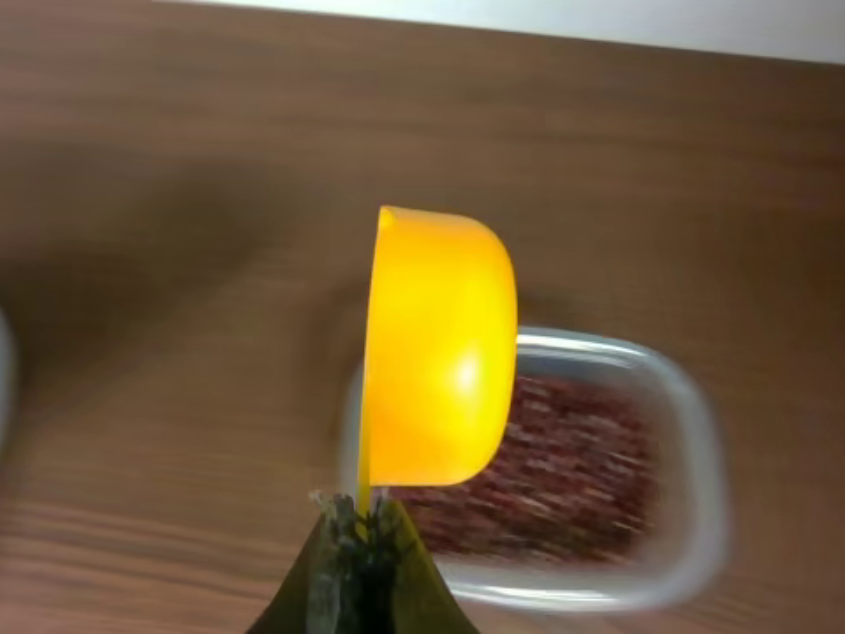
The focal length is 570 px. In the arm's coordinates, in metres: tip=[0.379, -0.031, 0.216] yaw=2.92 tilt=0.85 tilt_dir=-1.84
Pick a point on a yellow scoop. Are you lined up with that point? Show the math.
Yellow scoop: at (433, 346)
Where the gripper would land if it went straight down: (351, 558)
Error right in the picture ≈ 0.011 m
Error up in the picture ≈ 0.030 m
Picture right, in the arm's axes = (cos(yaw), sin(yaw)) = (cos(2.92), sin(2.92)) = (-0.976, 0.220)
Picture up, in the arm's axes = (-sin(yaw), cos(yaw)) = (-0.220, -0.976)
Move = error right × picture right + error up × picture up = 0.011 × (-0.976, 0.220) + 0.030 × (-0.220, -0.976) = (-0.017, -0.027) m
New position = tip + move = (0.379, -0.031) + (-0.017, -0.027) = (0.362, -0.058) m
Distance to move = √((-0.017)² + (-0.027)²) = 0.032 m
Lined up (within 0.02 m)? 0.032 ≥ 0.02, so no
